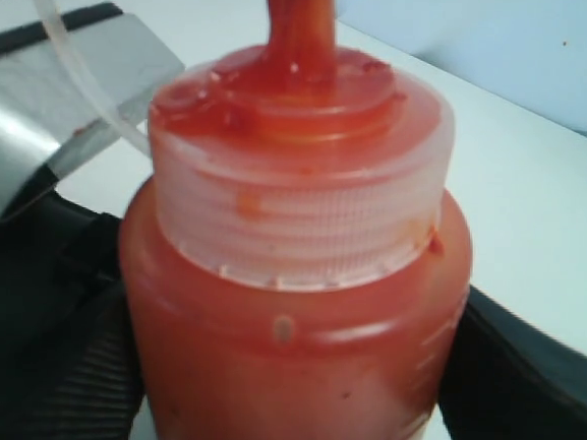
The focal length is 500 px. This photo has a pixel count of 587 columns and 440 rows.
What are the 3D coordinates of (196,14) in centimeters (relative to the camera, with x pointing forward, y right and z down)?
(60.7, -11.9, -25.4)

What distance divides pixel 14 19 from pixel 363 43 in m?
0.398

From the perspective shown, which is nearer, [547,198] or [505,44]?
[547,198]

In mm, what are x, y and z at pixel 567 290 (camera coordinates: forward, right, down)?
(298, 157, 40)

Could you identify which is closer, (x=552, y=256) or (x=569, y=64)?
(x=552, y=256)

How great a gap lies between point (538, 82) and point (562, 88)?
0.075 feet

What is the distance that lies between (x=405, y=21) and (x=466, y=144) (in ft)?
0.779

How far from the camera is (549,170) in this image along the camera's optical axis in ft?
1.297

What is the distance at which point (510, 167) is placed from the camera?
394mm

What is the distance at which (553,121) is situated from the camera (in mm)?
490

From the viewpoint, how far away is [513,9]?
476 mm

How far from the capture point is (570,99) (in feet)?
1.545

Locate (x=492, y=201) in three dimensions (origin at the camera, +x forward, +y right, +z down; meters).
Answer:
(0.357, 0.140, -0.013)

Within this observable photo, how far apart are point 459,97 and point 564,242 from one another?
8.01 inches

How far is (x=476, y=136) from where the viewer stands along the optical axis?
0.427 metres

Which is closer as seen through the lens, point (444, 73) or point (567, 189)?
point (567, 189)

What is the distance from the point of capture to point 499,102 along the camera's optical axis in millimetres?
482

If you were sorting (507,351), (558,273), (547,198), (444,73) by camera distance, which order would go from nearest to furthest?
(507,351), (558,273), (547,198), (444,73)

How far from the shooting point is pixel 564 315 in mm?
283

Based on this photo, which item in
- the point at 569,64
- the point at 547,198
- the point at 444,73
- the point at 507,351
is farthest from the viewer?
the point at 444,73

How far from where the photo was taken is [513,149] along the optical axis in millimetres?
415

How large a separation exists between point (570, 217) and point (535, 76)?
0.200 m

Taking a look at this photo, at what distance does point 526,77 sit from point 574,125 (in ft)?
0.212
